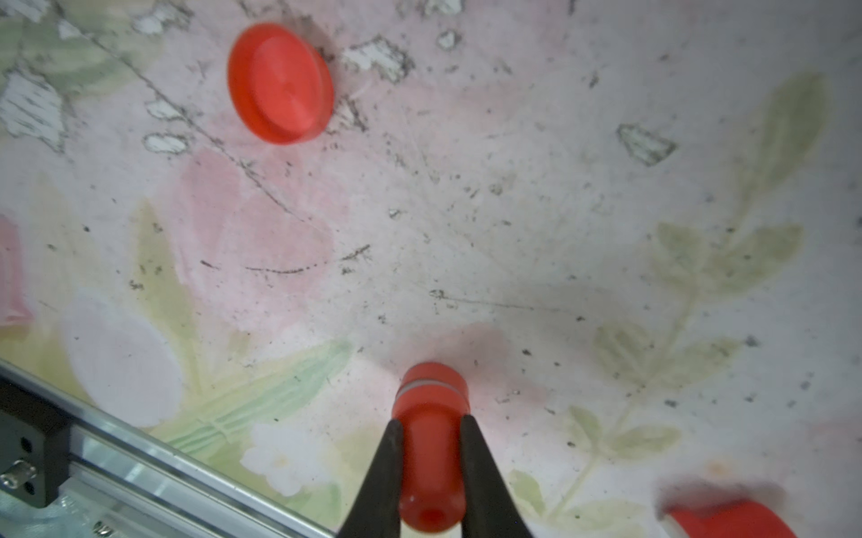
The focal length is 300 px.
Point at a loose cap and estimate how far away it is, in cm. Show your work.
Location: (279, 84)
Opposite edges: (229, 93), (329, 73)
Apparent span = sqrt((329 - 229)^2 + (93 - 73)^2) = 102 px
Actual span ≈ 2.7 cm
Depth = focal length * actual span / apparent span = 300 * 2.7 / 102 = 7.9 cm
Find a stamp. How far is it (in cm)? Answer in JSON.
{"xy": [432, 443], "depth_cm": 8.0}
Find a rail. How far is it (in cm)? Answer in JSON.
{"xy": [140, 466], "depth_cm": 15.7}
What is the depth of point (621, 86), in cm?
7.3
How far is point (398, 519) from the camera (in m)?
0.062
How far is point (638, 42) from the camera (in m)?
0.070
